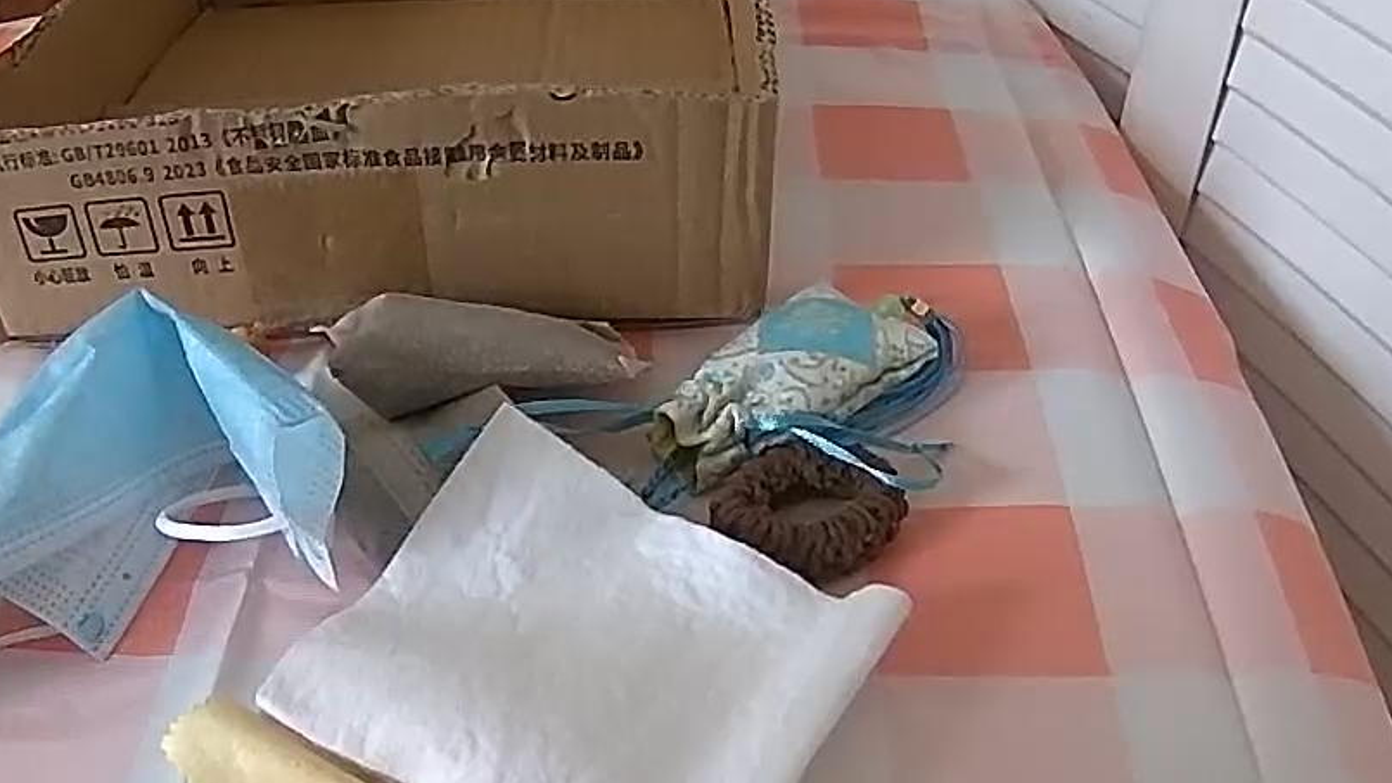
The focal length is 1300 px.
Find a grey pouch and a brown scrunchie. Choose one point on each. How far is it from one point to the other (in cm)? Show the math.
Grey pouch: pixel (402, 350), depth ≈ 31.8 cm
Brown scrunchie: pixel (813, 512), depth ≈ 31.8 cm
Gap in the image plane ≈ 11.0 cm
Depth gap = 31.8 - 31.8 = 0.0 cm
Straight-line distance = √(gap in the image plane² + depth gap²) = √(11.0² + 0.0²) = 11.0 cm
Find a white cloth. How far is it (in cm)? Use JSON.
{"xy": [602, 685], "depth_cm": 26.7}
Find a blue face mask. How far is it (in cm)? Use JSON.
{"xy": [142, 412], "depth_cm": 30.1}
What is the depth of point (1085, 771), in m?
0.265
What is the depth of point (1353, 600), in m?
0.453
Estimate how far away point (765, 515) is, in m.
0.304
